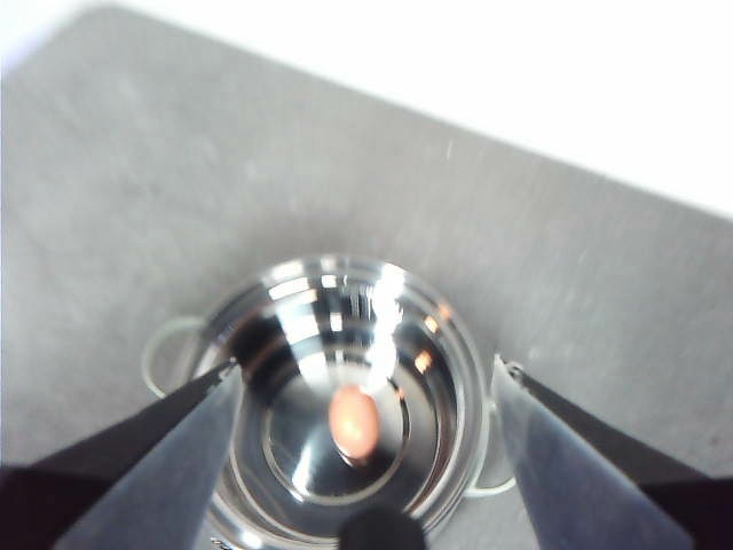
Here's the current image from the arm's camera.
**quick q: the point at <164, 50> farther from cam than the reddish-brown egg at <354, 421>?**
yes

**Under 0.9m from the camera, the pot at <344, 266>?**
yes

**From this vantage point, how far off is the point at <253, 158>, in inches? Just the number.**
26.6

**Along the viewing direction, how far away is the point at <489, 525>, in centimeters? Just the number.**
46.5

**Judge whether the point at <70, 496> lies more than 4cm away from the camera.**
yes

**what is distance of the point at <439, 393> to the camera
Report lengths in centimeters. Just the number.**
43.2

